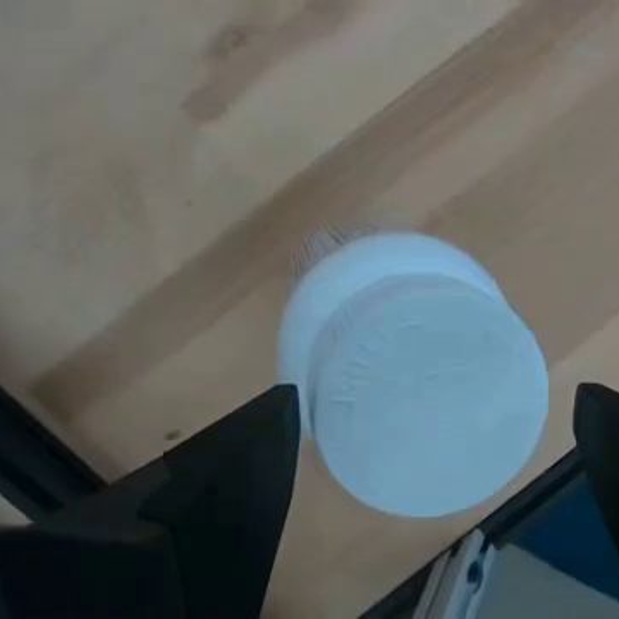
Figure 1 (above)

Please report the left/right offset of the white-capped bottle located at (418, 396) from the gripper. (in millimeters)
4 to the left
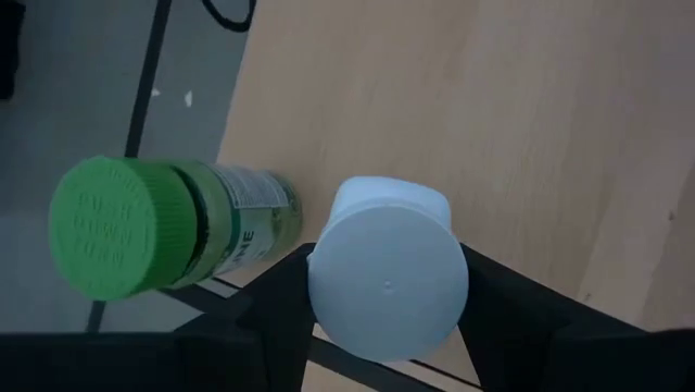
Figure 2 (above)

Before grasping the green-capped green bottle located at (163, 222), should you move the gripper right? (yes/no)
No.
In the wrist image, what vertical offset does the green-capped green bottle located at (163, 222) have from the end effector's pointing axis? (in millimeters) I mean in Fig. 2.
15 up
